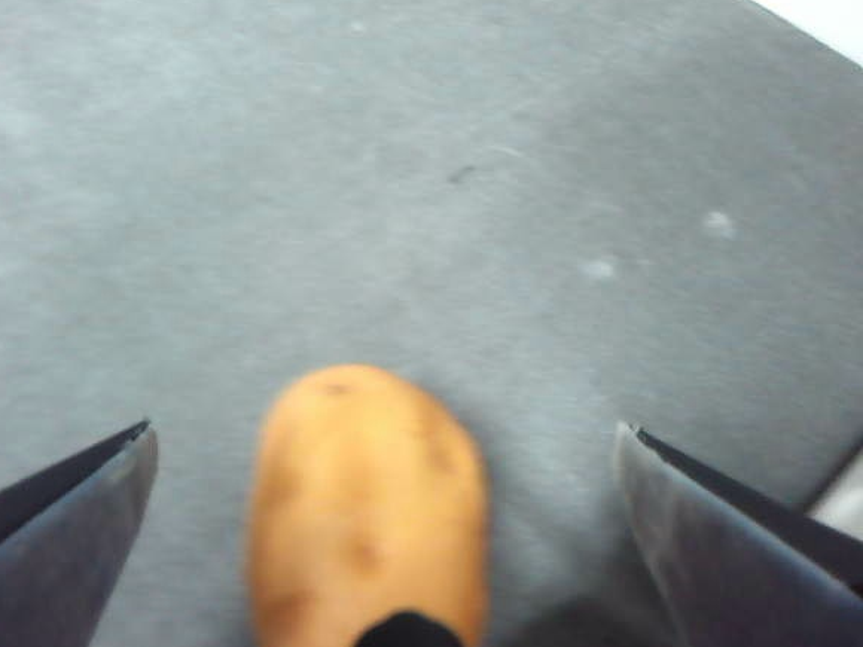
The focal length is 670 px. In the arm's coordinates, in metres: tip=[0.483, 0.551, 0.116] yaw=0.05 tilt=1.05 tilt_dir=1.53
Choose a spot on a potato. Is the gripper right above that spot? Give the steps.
Potato: pixel (365, 513)
Spot straight below the gripper: (376, 497)
Error right in the picture: about -0.002 m
Error up in the picture: about -0.004 m
Picture right, in the arm's axes = (cos(yaw), sin(yaw)) = (cos(0.05), sin(0.05)) = (0.999, 0.050)
Picture up, in the arm's axes = (-sin(yaw), cos(yaw)) = (-0.050, 0.999)
Move = error right * picture right + error up * picture up = -0.002 * (0.999, 0.050) + (-0.004) * (-0.050, 0.999) = (-0.002, -0.004) m
New position = tip + move = (0.483, 0.551) + (-0.002, -0.004) = (0.481, 0.547) m
Distance to move = sqrt((-0.002)^2 + (-0.004)^2) = 0.004 m
Lined up (within 0.02 m)? 0.004 < 0.02, so yes
